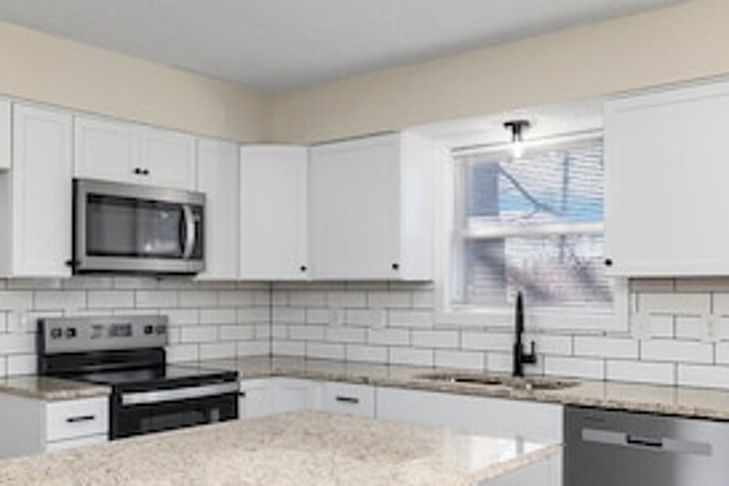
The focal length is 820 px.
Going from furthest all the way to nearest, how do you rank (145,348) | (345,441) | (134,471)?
(145,348) > (345,441) > (134,471)

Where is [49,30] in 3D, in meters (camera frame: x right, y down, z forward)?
(-1.36, -0.91, 3.48)

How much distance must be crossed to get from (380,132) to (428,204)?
1.49 feet

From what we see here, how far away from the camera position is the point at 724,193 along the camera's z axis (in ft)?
10.7

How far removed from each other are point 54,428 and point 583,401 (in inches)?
80.2

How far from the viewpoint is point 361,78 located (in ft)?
14.3

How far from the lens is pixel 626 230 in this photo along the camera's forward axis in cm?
347

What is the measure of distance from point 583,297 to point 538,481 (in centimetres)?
103

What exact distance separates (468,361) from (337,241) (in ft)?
3.02

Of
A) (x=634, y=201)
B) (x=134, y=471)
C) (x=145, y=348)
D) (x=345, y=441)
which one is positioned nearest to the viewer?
(x=134, y=471)

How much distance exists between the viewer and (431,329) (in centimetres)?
437

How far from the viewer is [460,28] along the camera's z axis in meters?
3.60

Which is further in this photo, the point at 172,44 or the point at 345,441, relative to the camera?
the point at 172,44

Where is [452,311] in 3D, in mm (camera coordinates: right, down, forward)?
(442, 363, 4340)

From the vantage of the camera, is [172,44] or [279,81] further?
[279,81]

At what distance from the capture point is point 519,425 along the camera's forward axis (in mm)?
3334

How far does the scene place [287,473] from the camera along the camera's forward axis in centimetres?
178

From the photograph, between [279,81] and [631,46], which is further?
[279,81]

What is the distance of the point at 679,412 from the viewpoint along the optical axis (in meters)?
2.97

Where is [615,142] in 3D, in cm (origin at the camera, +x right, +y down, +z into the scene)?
(100, -40, 350)

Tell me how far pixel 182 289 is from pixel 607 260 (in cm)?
222

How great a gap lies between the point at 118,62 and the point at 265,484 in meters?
2.72

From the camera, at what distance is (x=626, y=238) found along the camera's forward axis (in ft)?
11.4
